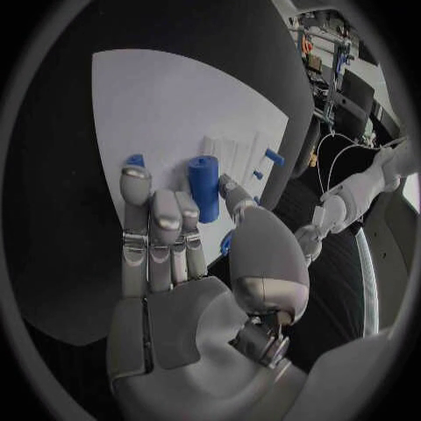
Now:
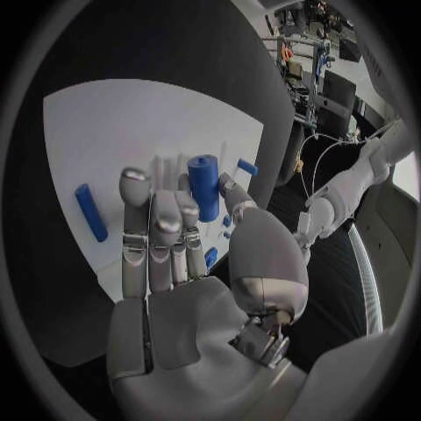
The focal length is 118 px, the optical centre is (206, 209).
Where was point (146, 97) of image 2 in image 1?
[197, 78]
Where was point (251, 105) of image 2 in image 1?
[279, 98]
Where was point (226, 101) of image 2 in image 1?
[261, 92]
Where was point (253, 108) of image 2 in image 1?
[281, 101]
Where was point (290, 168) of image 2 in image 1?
[304, 162]
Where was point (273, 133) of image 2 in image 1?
[294, 126]
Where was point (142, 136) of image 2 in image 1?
[191, 115]
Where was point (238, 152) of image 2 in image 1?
[266, 141]
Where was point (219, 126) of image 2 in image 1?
[254, 116]
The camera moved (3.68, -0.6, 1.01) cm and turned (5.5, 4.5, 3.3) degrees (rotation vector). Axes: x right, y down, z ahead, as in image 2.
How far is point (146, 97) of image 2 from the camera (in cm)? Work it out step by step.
Match in image 1: (197, 78)
Lens distortion: too large to triangulate
Depth by eye: about 8.5 cm
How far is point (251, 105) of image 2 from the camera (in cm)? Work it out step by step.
Match in image 1: (279, 98)
Lens distortion: too large to triangulate
Depth by eye: about 20.0 cm
